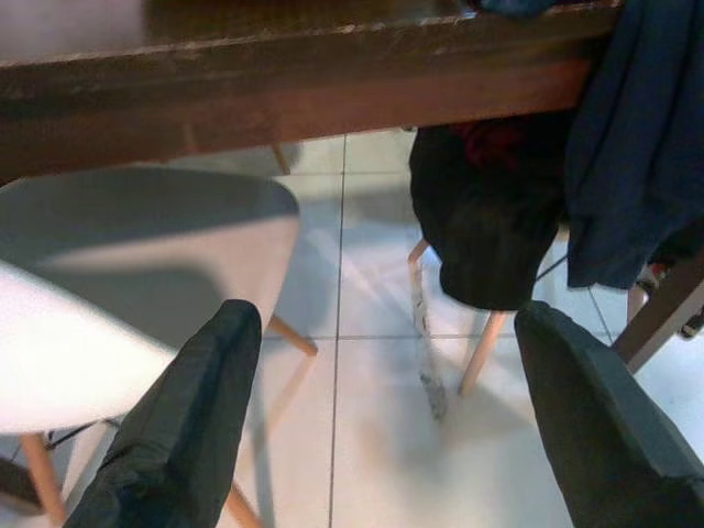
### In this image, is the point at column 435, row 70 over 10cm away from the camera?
yes

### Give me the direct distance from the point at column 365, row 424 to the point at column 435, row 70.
65.4cm

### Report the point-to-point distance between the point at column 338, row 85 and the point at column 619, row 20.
15.4cm

